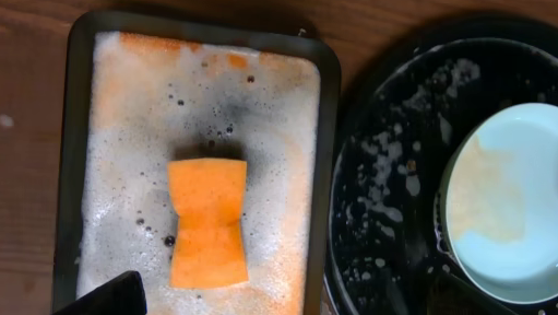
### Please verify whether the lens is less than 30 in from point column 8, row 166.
yes

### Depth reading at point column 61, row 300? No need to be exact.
The image puts point column 61, row 300 at a depth of 10 in.

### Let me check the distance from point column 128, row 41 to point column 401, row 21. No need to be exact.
The segment joining point column 128, row 41 and point column 401, row 21 has a length of 9 in.

